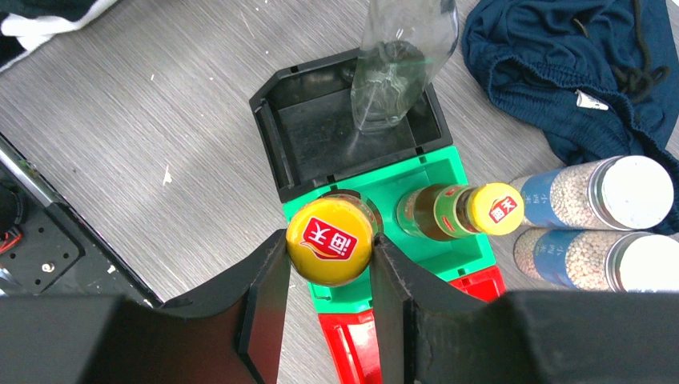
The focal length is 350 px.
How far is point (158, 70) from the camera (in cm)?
40.7
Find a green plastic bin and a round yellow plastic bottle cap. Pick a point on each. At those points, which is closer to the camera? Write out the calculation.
Green plastic bin: at (453, 259), depth ≈ 35.5 cm
Round yellow plastic bottle cap: at (328, 236), depth ≈ 12.5 cm
Compare the depths: 12.5 < 35.5
Closer to the camera: round yellow plastic bottle cap
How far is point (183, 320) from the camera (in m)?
0.045
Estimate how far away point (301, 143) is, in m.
0.404
